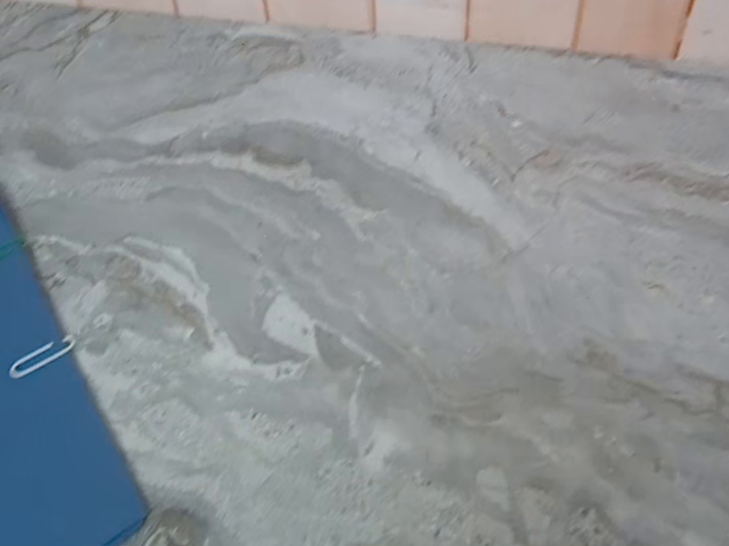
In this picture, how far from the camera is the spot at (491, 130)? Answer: about 0.396 m
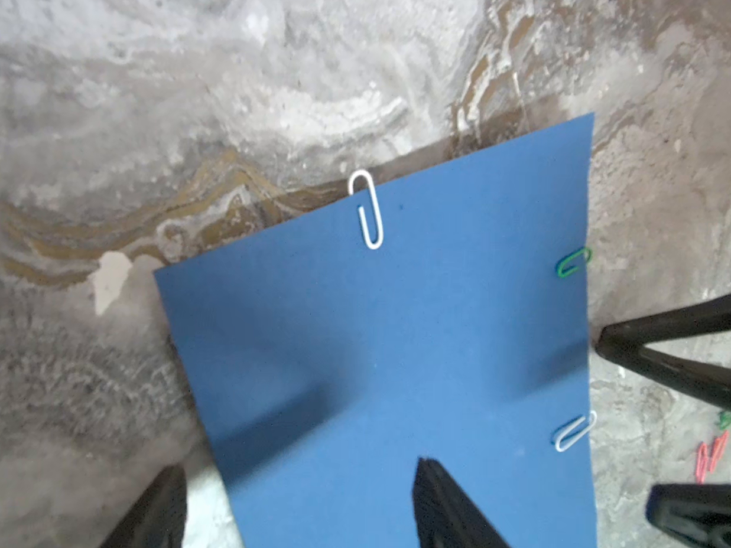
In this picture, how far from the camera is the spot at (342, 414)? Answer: about 0.116 m
